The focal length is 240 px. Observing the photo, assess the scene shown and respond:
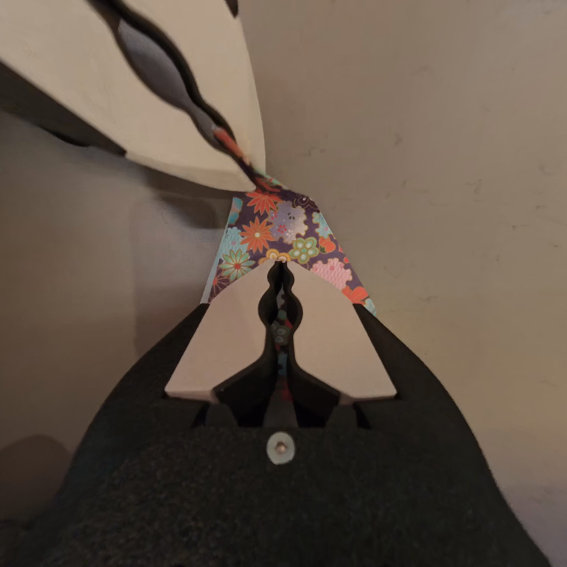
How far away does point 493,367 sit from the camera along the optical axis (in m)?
0.146

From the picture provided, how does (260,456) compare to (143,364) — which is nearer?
(260,456)

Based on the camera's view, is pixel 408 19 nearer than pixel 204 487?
No

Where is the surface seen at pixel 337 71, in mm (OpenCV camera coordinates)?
(33, -132, 147)

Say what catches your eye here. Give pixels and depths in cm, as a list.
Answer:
- paper (275, 226): 14.6 cm

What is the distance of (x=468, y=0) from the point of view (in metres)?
0.149

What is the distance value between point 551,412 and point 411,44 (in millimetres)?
243

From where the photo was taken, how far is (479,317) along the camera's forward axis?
0.147 metres

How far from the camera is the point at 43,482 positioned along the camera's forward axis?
0.141 metres

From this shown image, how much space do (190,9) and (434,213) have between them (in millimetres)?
149

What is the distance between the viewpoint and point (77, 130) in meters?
0.076

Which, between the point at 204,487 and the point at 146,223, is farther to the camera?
the point at 146,223

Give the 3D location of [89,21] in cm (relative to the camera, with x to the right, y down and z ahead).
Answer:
(-5.3, -7.2, 6.5)

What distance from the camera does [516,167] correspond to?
148 mm

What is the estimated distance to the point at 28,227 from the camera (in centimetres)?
14.3

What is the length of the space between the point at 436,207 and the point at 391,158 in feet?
0.134

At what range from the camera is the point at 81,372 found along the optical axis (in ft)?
0.467

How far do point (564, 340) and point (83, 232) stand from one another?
30.2 centimetres
